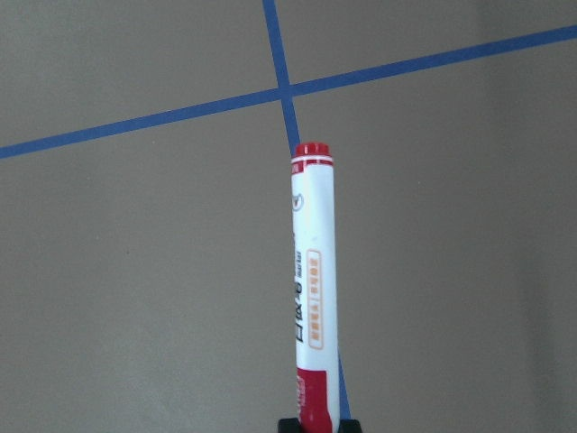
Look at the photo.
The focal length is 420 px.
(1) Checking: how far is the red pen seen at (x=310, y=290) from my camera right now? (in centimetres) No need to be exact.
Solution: 14 centimetres.
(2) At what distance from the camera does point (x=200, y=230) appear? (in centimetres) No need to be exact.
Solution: 38 centimetres.
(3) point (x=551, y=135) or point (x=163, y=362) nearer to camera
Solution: Point (x=551, y=135).
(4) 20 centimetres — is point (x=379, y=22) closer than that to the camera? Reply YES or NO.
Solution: NO.
